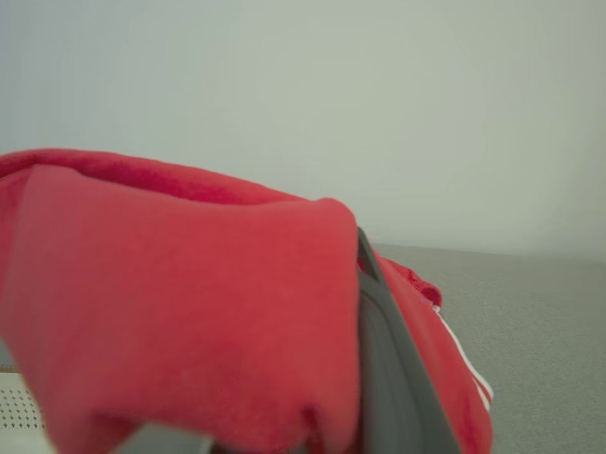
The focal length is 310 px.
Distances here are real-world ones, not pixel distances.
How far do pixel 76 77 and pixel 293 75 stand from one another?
363 mm

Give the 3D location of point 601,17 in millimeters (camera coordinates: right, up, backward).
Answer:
(518, 365, -475)

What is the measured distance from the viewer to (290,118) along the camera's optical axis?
1.849ft

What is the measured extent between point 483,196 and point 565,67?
0.900 feet

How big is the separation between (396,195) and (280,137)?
0.269m

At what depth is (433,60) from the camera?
515mm

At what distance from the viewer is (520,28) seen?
48.7 cm

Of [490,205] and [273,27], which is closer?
[273,27]

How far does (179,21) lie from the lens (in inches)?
18.97

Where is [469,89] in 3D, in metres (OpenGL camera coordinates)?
(0.305, 0.251, -0.540)

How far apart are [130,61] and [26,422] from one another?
0.639m

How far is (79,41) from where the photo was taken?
19.36 inches

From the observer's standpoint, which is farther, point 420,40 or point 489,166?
point 489,166

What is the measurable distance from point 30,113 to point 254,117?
0.392 meters

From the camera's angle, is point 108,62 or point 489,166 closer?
point 108,62

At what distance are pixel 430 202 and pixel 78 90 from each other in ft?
2.271

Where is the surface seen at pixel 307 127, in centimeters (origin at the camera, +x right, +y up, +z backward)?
(1.0, 18.5, -57.3)

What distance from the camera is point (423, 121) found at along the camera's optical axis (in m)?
0.568

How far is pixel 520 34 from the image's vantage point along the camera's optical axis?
49.2 centimetres

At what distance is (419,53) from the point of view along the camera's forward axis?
1.672 ft

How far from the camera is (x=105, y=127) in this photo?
0.564m
